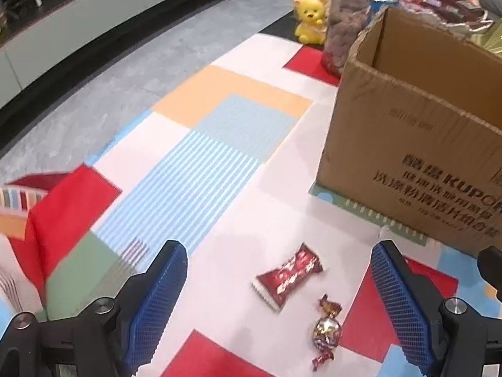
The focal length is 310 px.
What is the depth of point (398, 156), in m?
0.232
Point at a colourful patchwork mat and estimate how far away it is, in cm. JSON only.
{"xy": [222, 135], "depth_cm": 35.7}
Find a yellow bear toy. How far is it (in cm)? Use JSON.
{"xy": [310, 20], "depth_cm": 47.8}
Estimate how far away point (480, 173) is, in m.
0.196
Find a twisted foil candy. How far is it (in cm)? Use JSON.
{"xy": [325, 331], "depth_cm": 20.9}
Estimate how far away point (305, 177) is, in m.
0.325
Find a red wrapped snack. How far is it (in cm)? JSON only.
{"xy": [289, 275], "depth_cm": 23.7}
